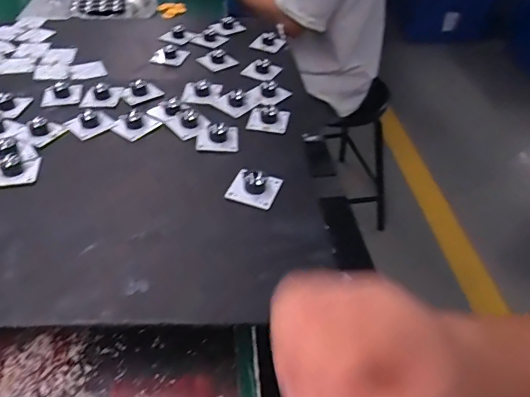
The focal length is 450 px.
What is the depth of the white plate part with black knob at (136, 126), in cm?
49.6
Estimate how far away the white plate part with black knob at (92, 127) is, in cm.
49.4
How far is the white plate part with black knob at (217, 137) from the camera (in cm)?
48.0
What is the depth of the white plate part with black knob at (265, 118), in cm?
51.3
